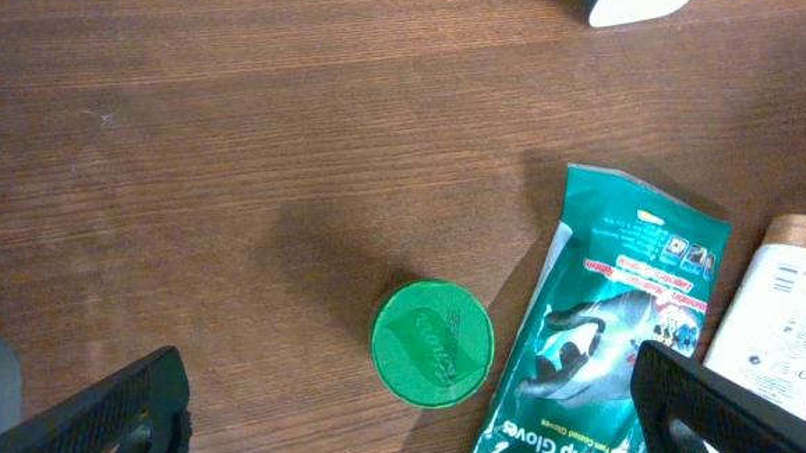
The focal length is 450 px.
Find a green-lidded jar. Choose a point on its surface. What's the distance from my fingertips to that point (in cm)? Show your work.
Where the fingertips would meet: pixel (408, 370), depth ≈ 9.5 cm
Green-lidded jar: pixel (432, 344), depth ≈ 24.3 cm
Forward = object depth - fingertip depth = 24.3 - 9.5 = 14.8 cm
Right of the fingertips ≈ 1.2 cm
Down from the fingertips ≈ 3.9 cm
Straight-line distance = √(forward² + right² + down²) = √(14.8² + 1.2² + 3.9²) = 15.4 cm
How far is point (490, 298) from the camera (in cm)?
32.9
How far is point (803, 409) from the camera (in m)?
0.296
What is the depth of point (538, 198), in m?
0.346
